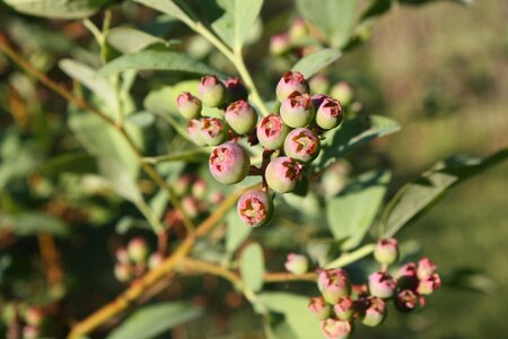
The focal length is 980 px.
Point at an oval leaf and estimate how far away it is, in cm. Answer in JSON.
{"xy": [252, 267], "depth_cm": 28.8}
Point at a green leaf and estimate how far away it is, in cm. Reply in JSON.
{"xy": [156, 62], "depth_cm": 24.9}
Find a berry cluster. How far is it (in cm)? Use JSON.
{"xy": [269, 132], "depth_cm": 22.6}
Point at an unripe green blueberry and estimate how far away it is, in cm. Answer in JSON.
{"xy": [229, 163], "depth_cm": 22.0}
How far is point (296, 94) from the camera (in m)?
0.227
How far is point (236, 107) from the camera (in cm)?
23.1
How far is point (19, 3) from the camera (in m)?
0.268
